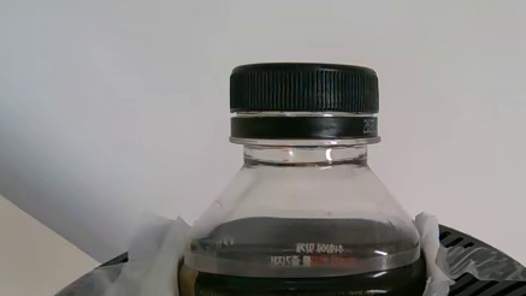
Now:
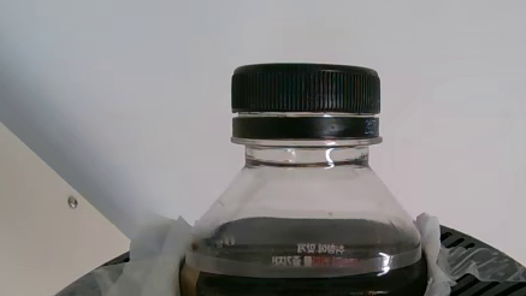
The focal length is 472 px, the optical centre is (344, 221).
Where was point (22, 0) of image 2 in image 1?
[66, 120]
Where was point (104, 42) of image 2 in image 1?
[140, 142]
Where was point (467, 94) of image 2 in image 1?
[494, 126]
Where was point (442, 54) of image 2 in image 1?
[461, 94]
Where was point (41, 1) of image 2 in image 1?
[82, 118]
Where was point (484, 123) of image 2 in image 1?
[517, 150]
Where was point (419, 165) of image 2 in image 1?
[458, 202]
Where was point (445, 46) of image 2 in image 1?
[463, 85]
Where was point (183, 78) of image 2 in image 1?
[216, 161]
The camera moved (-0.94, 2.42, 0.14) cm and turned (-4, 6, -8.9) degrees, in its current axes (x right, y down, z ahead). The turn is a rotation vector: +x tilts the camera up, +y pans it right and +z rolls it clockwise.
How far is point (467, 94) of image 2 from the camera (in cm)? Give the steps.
Same point in image 1: (494, 126)
Lens distortion: small
Corrected for the turn = (494, 126) rotated by (4, -6, 8.9) degrees = (458, 115)
Shift in y = 115 − 94 = 21 px
Pixels from centre = 115 − 221 = -106 px
Depth = (focal length × move down − pixels from centre × move ahead) ÷ shift = (472 × 2.42 − (-106) × 0.14) ÷ 21 = (1142.24 − (-14.84)) ÷ 21 = 1157.08 ÷ 21 = 55.1 cm
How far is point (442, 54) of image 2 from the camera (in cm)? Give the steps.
Same point in image 1: (461, 94)
Lens distortion: small
Corrected for the turn = (461, 94) rotated by (4, -6, 8.9) degrees = (432, 77)
Shift in y = 77 − 54 = 23 px
Pixels from centre = 77 − 221 = -144 px
Depth = (focal length × move down − pixels from centre × move ahead) ÷ shift = (472 × 2.42 − (-144) × 0.14) ÷ 23 = (1142.24 − (-20.16)) ÷ 23 = 1162.4 ÷ 23 = 50.5 cm
